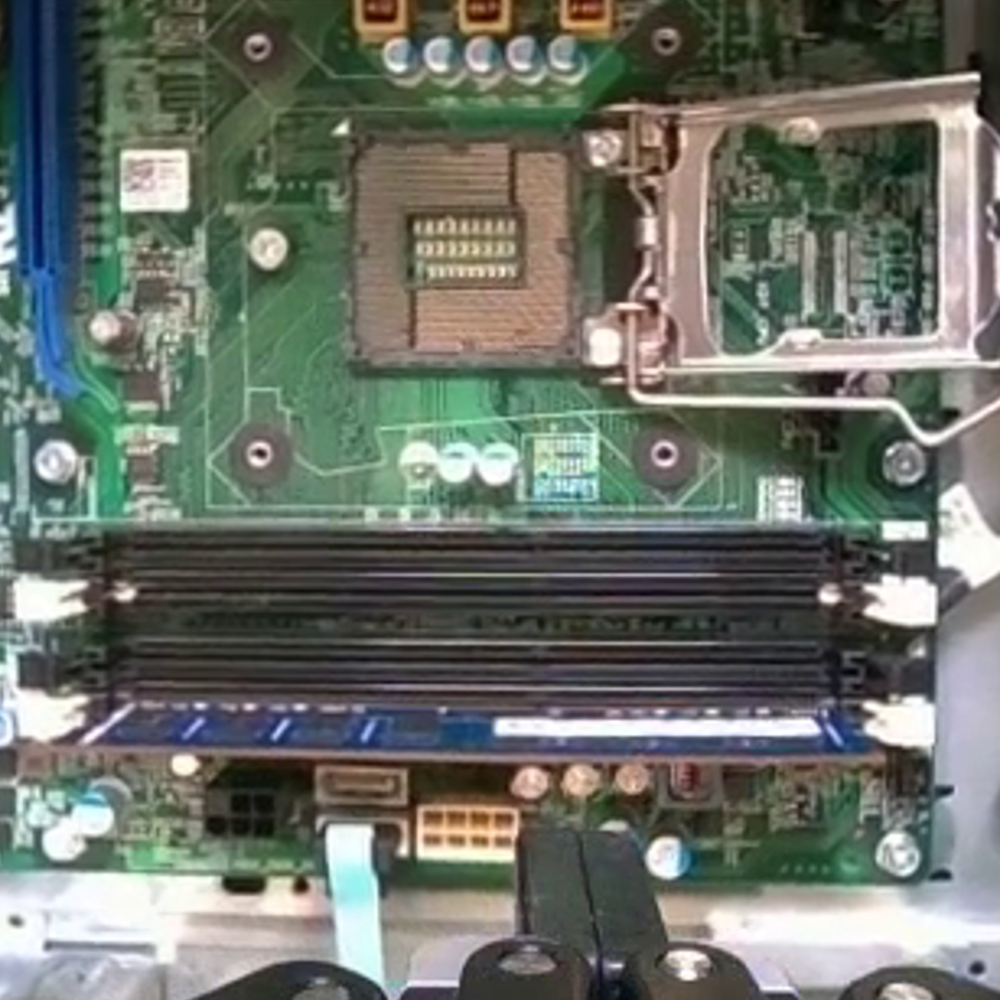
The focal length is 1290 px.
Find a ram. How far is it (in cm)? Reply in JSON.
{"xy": [470, 728], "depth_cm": 21.9}
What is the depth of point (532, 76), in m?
0.233
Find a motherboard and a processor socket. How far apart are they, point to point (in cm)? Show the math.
Motherboard: pixel (262, 167), depth ≈ 23.9 cm
Processor socket: pixel (470, 249), depth ≈ 23.6 cm
Offset across the image ≈ 4.2 cm
Depth offset = 23.9 - 23.6 = 0.3 cm
Total distance = sqrt(offset across the image^2 + depth offset^2) = sqrt(4.2^2 + 0.3^2) = 4.2 cm
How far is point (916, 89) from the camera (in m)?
0.209
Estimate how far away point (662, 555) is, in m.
0.232
